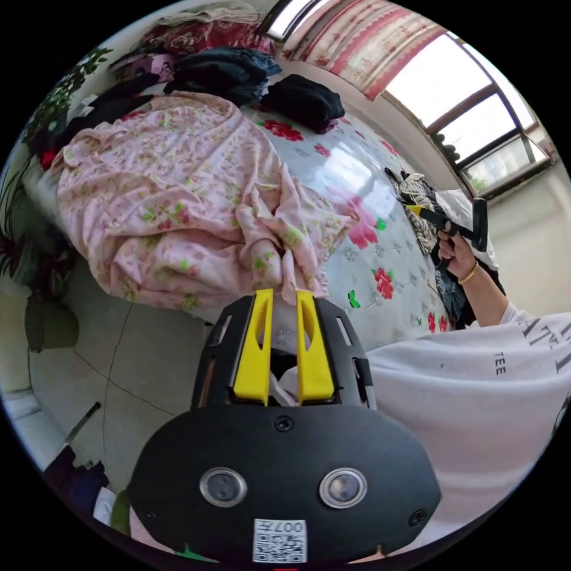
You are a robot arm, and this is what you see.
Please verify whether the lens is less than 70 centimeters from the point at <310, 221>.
Yes.
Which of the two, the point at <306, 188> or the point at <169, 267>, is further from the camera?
The point at <306, 188>.
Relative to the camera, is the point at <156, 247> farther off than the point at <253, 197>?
No.
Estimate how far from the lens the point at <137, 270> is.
Approx. 21.5 centimeters.
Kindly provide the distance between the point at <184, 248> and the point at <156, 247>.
Approx. 5.0 centimeters.
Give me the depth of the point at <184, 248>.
Approx. 24.2 centimeters.
